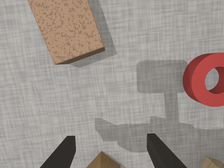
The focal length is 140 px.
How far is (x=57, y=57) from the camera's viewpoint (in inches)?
4.89

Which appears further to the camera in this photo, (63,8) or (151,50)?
(151,50)

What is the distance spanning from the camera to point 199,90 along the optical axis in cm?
16.2

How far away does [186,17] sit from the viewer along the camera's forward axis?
0.546ft

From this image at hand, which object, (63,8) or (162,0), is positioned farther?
(162,0)

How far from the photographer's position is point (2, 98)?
0.175 meters

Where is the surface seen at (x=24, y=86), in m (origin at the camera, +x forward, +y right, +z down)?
(0.173, -0.110, 0.004)

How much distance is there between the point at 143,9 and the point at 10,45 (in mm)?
162

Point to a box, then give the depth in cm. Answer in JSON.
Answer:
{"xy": [67, 29], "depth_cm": 12.1}

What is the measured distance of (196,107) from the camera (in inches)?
7.28

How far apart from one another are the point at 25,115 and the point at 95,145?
9.9 centimetres

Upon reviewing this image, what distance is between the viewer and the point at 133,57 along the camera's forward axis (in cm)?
17.2

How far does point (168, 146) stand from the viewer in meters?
0.192

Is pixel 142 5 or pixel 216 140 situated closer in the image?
pixel 142 5

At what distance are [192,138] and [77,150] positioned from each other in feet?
0.523

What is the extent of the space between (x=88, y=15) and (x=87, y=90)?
8.9 cm

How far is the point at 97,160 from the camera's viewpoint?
178 mm

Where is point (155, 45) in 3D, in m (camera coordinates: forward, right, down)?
(0.171, 0.053, -0.047)
